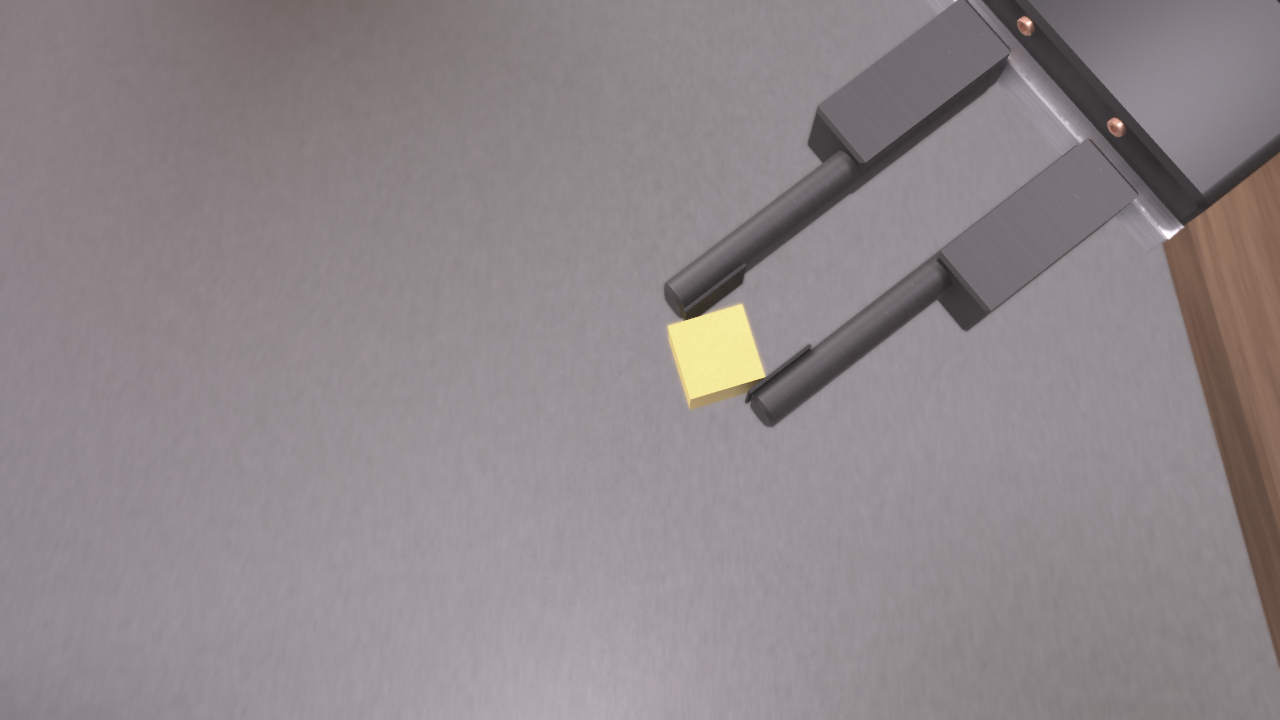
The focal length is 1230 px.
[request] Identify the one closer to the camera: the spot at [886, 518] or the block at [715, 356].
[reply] The nearer one is the block at [715, 356].
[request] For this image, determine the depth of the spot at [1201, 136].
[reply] About 0.30 metres.
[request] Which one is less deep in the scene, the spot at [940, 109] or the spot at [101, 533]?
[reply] I'd say the spot at [940, 109].
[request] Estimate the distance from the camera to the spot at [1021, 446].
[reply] 1.40 metres.
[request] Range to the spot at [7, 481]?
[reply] Looks like 1.46 metres.
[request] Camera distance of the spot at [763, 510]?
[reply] It's 1.37 metres away.
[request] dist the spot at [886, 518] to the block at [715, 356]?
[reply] Approximately 1.10 metres.
